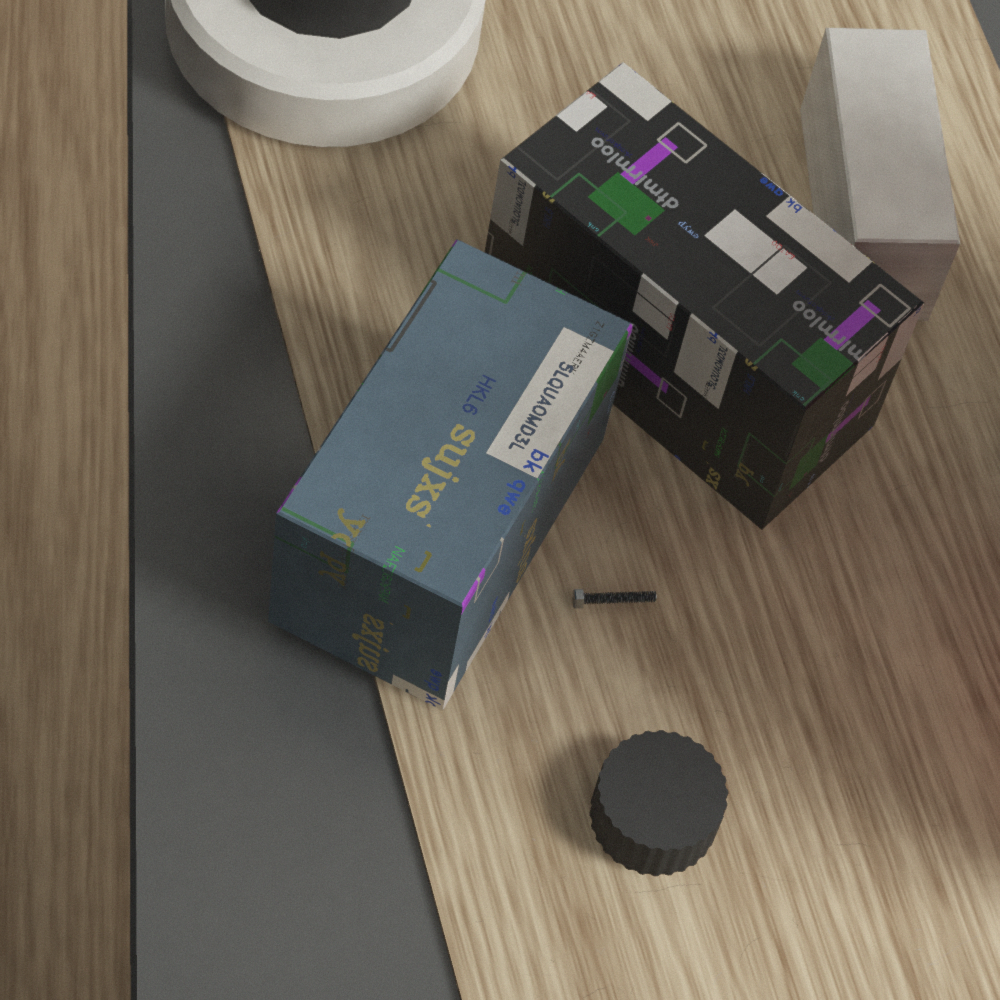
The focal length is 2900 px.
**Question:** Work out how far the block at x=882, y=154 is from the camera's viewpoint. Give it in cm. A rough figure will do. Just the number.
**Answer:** 100

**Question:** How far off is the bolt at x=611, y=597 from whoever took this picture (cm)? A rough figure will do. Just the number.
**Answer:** 95

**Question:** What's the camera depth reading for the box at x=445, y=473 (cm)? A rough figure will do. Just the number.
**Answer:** 89

